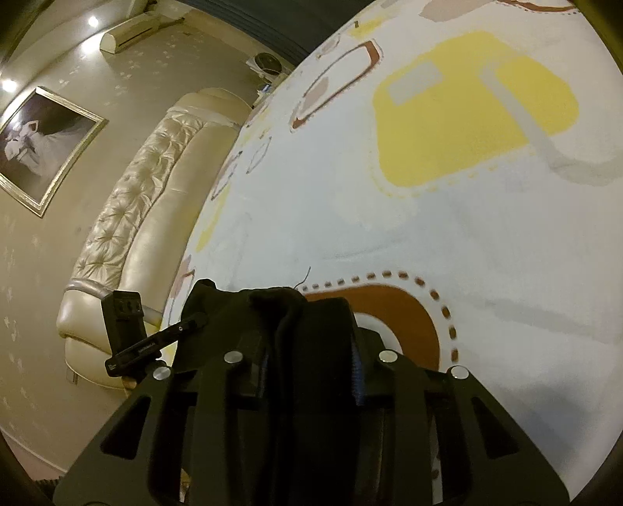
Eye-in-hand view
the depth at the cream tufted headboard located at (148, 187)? 105.0 centimeters
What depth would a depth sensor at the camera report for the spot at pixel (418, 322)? 11.1 centimeters
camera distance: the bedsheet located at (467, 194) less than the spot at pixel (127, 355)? yes
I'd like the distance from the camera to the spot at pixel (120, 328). 23.5 centimeters
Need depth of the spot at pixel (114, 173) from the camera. 111.4 centimeters
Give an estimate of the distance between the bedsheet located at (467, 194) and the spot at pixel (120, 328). 39.3 centimeters
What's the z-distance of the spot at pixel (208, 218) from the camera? 84.9 centimeters
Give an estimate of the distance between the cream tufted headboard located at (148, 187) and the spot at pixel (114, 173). 43.8 centimeters
